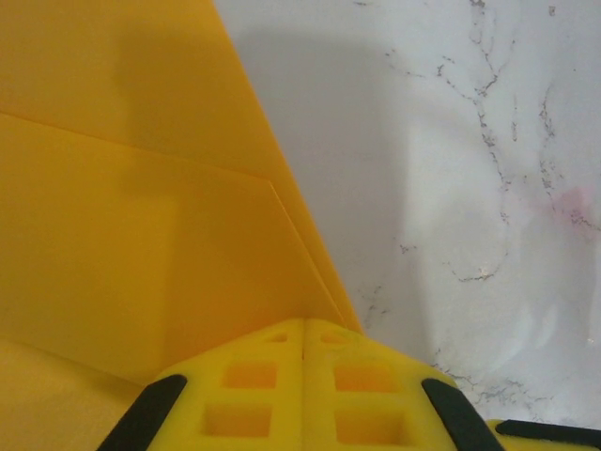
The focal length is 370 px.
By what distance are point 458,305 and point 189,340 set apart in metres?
0.09

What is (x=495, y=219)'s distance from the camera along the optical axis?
0.416ft

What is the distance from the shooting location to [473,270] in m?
0.12

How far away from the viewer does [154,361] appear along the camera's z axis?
76 mm

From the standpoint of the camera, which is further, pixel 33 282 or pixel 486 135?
pixel 486 135

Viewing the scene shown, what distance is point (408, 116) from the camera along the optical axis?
0.10 m

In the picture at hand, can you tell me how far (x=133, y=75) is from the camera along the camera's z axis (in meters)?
0.07

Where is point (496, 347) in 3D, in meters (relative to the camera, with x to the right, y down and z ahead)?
(0.076, 0.047, 0.140)

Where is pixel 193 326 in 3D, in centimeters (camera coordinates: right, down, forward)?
(-2.3, 2.2, 7.9)

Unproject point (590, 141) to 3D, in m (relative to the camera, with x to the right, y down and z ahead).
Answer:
(0.121, -0.034, 0.151)

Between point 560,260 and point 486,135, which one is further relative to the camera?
point 560,260

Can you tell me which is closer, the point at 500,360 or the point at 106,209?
the point at 106,209

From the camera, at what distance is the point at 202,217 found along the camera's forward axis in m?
0.07

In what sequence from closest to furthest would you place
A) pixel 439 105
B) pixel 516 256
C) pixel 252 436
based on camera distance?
pixel 252 436 → pixel 439 105 → pixel 516 256

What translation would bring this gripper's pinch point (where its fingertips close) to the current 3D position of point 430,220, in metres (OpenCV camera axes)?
(0.039, -0.031, 0.015)

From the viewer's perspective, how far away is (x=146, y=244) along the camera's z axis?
0.234 feet

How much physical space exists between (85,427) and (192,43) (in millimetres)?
77

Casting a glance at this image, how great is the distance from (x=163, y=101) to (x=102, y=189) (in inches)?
0.77

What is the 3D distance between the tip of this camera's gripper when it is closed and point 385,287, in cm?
2.8

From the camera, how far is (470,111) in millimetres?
112

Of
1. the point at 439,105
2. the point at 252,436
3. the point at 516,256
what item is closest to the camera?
the point at 252,436

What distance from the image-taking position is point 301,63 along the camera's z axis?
0.08 metres

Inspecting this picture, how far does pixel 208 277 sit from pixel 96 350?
25 mm

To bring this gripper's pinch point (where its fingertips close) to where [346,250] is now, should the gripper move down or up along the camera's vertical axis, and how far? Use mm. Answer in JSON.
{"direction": "up", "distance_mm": 23}

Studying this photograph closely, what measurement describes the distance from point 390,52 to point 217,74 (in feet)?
0.15

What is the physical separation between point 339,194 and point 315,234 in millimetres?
12

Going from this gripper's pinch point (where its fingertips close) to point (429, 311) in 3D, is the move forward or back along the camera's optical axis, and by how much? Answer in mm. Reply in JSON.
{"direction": "forward", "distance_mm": 22}
